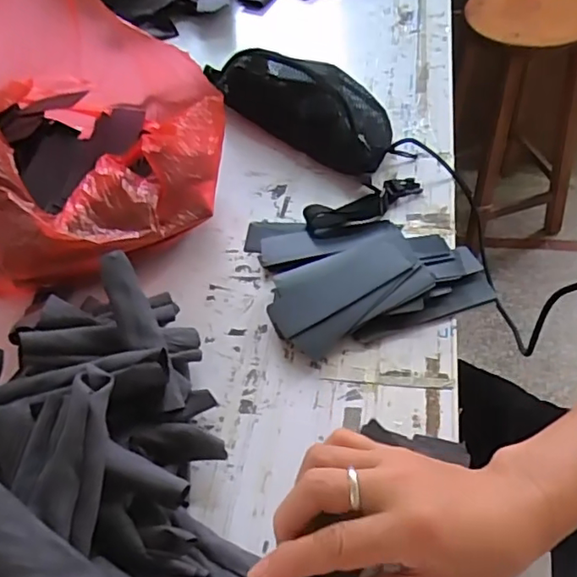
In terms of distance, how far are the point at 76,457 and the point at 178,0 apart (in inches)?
33.06

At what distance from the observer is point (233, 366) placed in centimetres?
56.5

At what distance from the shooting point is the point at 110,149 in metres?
0.747

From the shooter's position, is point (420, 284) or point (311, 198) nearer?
point (420, 284)

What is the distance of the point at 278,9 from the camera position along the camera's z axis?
987 mm

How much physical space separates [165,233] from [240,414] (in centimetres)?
20.8

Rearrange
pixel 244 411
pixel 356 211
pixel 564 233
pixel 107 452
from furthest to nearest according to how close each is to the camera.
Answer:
pixel 564 233 → pixel 356 211 → pixel 244 411 → pixel 107 452

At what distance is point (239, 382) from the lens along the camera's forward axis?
55.4 centimetres

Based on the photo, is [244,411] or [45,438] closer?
[45,438]

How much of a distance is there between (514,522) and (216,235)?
473 mm

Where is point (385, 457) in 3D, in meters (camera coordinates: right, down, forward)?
(0.053, 0.092, 0.309)

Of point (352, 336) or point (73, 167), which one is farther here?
point (73, 167)

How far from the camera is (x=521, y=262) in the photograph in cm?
154.8

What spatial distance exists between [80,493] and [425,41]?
79.9 cm

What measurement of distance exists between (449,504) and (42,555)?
271 millimetres

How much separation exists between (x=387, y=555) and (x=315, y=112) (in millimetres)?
582

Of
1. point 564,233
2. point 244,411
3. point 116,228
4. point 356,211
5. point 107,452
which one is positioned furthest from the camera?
point 564,233

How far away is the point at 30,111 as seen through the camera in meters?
0.758

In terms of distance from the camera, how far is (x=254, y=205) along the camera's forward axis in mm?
709

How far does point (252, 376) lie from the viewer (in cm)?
55.7

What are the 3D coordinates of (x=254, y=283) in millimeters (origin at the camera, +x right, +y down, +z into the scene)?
(-37, -6, 626)

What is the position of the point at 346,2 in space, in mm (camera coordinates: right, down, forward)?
(102, -500, 965)

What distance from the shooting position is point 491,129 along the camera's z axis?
59.68 inches
